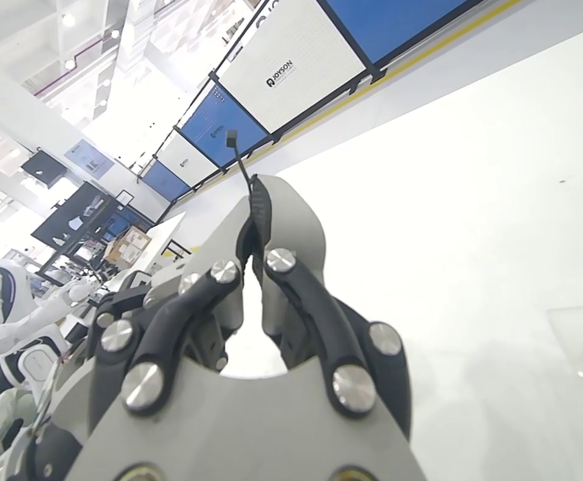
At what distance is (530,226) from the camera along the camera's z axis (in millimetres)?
250

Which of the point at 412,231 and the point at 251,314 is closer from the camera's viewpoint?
the point at 412,231

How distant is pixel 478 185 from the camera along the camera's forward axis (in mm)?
300

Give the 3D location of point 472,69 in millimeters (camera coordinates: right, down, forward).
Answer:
(929, -891, 1417)

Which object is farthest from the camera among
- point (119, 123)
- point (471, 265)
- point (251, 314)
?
point (119, 123)

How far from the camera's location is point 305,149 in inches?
89.41

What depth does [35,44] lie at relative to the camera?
4.300m

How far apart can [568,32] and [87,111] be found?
24.134 feet

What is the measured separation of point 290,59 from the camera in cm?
222.8

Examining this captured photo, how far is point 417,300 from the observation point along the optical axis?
0.919 ft

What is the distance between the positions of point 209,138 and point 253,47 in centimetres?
140.5

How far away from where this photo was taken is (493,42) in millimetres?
1417

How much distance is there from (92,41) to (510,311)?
8143 mm

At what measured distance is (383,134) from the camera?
0.471m

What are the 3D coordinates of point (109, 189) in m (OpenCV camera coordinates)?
(-3.098, -0.879, 4.261)

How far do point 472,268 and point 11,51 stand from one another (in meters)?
7.545

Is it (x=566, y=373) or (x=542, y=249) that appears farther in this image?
(x=542, y=249)

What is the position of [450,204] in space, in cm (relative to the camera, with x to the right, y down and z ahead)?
(16.8, -4.2, 31.1)

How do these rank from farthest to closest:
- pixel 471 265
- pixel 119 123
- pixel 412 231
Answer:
pixel 119 123 > pixel 412 231 > pixel 471 265

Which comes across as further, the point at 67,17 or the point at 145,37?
the point at 145,37

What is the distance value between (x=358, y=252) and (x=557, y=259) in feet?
0.564

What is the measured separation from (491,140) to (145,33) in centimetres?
763.8

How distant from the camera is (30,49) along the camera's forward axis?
4.309m
